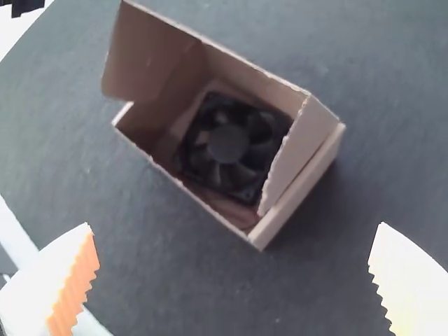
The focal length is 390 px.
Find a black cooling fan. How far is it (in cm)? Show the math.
Pixel: (229, 146)
Edge pixels: (211, 188), (248, 105)
Size in pixels = sqrt((248 - 211)^2 + (188 - 105)^2) = 91 px
True size: about 9.5 cm
Depth = focal length * true size / size in pixels = 390 * 9.5 / 91 = 40.7 cm
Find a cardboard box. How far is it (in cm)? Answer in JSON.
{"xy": [162, 66], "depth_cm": 36.0}
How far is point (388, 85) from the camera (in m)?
0.411
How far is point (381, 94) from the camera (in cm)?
41.0
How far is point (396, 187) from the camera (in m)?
0.378
